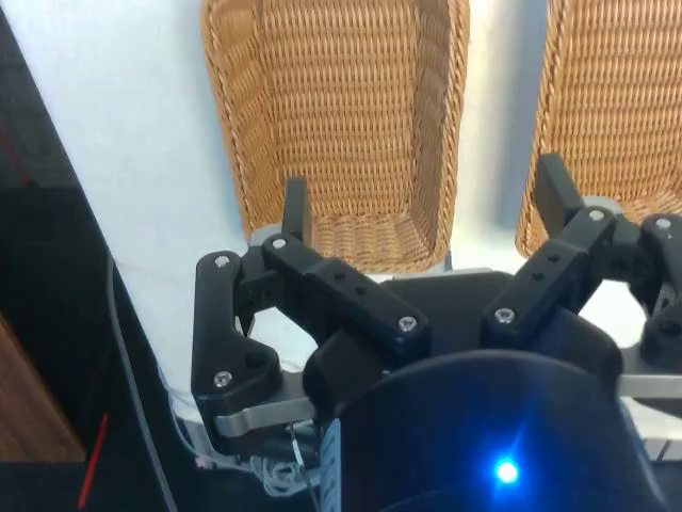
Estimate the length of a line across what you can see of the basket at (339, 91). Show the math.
Actual size ≈ 19.5 cm
Edges: (224, 136), (457, 136)
Apparent size = 457 − 224 = 233 px
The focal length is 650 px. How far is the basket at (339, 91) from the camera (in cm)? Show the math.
Distance from the camera = focal length × actual size / apparent size = 650 × 19.5 / 233 = 54.4 cm
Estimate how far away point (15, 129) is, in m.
1.343
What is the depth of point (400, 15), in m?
0.525
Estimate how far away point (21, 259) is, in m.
1.386
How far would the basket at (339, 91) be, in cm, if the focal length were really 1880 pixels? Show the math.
Distance from the camera = focal length × actual size / apparent size = 1880 × 19.5 / 233 = 157.3 cm
